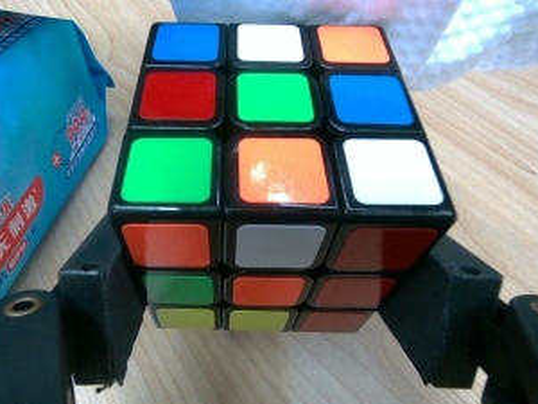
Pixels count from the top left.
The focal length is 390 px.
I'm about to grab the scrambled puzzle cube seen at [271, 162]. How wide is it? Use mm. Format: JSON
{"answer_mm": 51}

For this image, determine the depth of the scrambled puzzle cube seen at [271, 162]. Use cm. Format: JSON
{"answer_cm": 6.3}

